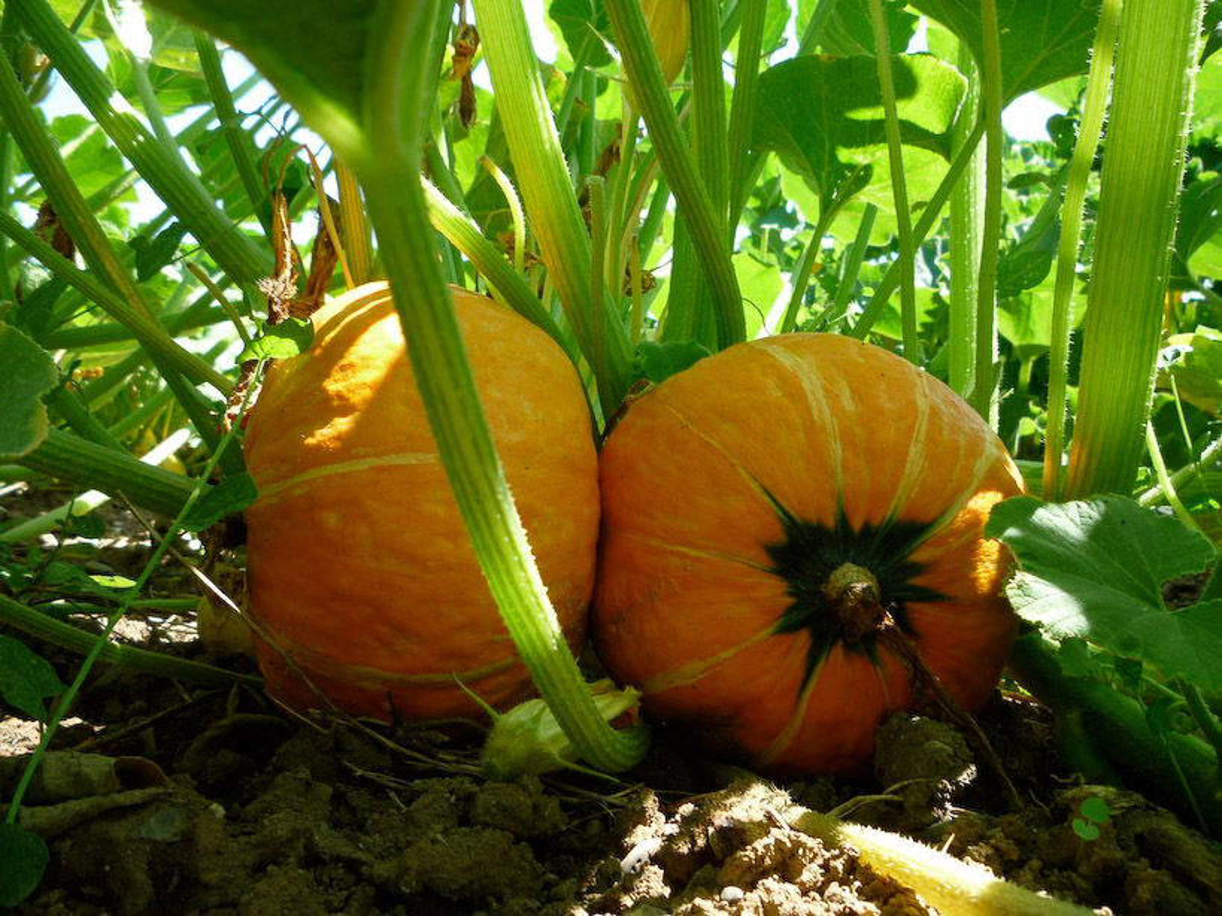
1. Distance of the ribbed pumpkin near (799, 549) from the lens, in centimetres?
94.9 centimetres
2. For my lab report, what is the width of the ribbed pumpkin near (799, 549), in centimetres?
23.6 centimetres
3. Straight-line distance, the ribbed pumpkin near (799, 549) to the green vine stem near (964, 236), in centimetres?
43.0 centimetres
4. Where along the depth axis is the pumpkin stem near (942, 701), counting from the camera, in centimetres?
92.6 centimetres
